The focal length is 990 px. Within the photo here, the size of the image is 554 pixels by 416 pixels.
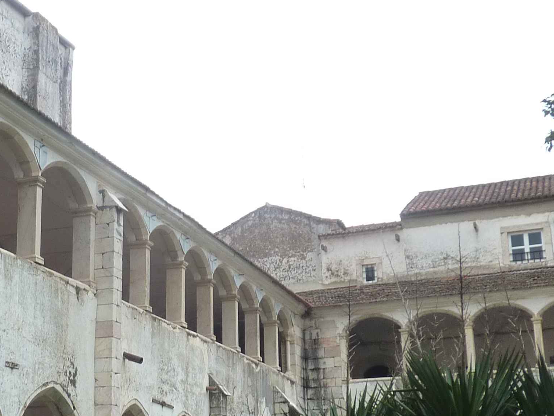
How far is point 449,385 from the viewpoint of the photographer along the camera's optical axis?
22.1 feet

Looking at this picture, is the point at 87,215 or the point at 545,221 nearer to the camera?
the point at 87,215

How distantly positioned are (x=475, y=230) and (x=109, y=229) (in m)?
16.0

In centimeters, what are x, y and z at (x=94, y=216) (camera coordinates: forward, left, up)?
(1538, 287, -12)

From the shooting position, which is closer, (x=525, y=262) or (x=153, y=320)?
(x=153, y=320)

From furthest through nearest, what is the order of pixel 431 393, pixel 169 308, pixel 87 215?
pixel 169 308
pixel 87 215
pixel 431 393

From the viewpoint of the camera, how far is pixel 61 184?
17.1 meters

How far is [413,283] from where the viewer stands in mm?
27144

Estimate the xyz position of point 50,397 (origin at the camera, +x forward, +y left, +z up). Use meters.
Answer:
(13.65, 3.21, -2.69)

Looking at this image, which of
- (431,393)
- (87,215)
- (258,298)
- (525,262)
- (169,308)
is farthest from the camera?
(525,262)

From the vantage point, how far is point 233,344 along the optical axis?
20874mm

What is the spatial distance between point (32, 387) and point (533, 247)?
1857 centimetres

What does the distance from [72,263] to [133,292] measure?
1.39 metres

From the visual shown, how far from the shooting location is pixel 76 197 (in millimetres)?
15364

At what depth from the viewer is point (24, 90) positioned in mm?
19790

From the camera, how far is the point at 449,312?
26.5m

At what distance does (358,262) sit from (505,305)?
577 cm

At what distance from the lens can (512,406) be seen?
6.79 meters

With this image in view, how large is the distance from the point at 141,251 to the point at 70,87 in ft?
19.6

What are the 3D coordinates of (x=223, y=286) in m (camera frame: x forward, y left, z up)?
(21.29, 1.14, -1.68)

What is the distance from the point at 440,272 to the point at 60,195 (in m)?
14.1

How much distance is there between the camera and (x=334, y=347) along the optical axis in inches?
1050
